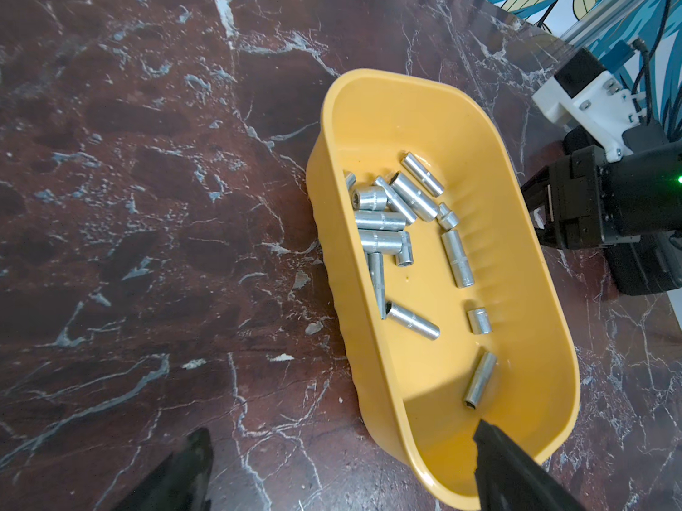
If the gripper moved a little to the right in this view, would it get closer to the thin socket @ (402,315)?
yes
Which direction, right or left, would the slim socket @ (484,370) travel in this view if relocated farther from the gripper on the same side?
right
